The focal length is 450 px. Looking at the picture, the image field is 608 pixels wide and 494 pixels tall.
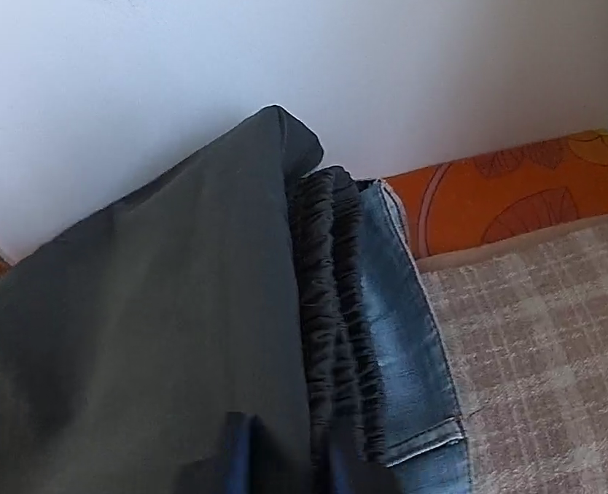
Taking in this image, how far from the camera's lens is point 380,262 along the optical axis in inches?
8.44

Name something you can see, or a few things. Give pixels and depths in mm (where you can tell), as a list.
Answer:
- orange leaf-print cushion (524, 189): 267 mm
- gathered dark waistband (338, 320)
- beige checked blanket (604, 379): 169 mm

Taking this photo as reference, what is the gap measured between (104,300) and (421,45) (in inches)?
9.00

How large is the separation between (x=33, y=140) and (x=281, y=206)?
22.4 centimetres

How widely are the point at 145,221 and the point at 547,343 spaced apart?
0.694 ft

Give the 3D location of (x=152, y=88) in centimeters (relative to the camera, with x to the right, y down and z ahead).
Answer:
(-9.1, -10.1, 25.7)

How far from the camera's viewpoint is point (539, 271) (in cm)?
22.0

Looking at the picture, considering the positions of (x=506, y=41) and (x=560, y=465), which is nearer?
(x=560, y=465)

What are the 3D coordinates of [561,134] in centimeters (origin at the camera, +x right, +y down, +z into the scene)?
(18.9, -8.9, 28.7)

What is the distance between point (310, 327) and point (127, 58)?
0.681 feet

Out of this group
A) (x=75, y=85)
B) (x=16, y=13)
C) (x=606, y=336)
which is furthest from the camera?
(x=75, y=85)

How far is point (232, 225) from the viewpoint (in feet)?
0.51

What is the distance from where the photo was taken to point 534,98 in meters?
0.27

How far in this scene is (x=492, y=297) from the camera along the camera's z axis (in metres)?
0.22

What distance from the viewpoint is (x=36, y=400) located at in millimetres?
185

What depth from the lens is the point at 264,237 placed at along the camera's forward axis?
14.4 cm

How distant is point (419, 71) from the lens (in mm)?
259

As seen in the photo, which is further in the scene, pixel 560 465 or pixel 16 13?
pixel 16 13
